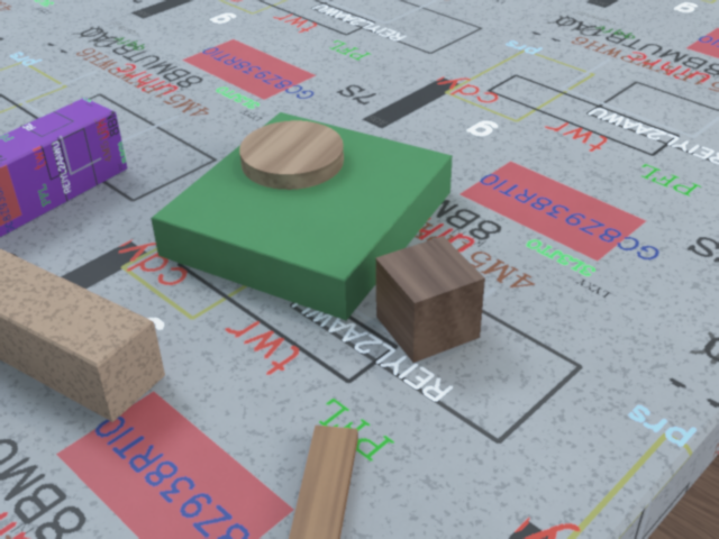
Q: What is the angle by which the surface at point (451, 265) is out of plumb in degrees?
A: 90°
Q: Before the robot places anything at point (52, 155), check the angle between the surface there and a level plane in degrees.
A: 90°
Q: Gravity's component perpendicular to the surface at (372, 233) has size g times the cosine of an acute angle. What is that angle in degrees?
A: 0°
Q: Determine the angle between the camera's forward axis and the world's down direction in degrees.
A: 52°
